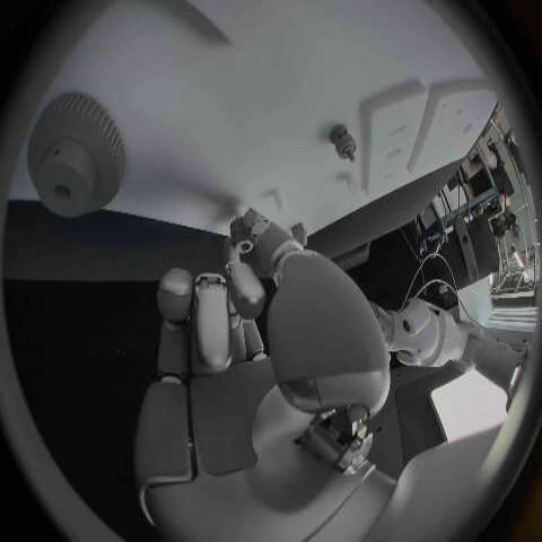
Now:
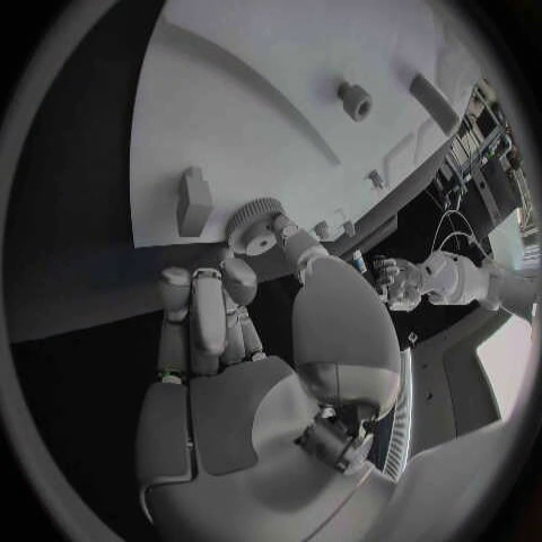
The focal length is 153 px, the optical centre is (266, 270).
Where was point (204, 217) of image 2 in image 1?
moved
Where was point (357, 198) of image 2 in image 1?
[310, 183]
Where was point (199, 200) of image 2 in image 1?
moved
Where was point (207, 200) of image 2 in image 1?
moved
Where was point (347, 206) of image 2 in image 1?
[290, 191]
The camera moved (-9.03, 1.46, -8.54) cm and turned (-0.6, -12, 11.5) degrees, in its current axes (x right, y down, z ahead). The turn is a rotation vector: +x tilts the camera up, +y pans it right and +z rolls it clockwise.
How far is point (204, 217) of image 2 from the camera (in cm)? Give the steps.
Same point in image 1: it moved, so can't triangulate
Depth ~ 7.1 cm
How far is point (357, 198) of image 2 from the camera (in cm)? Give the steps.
Same point in image 1: (310, 183)
Lens distortion: too large to triangulate
Depth ~ 20.7 cm
